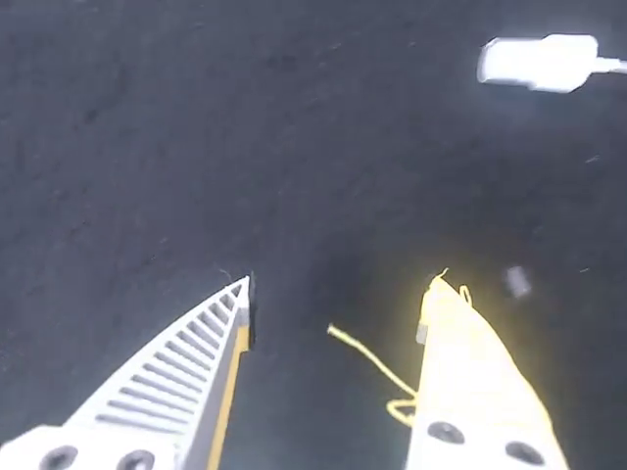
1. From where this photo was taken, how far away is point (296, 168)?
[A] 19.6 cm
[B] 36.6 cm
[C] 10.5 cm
A
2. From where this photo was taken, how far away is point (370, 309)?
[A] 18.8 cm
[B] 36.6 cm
A
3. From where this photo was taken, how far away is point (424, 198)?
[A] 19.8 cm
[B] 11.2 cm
A
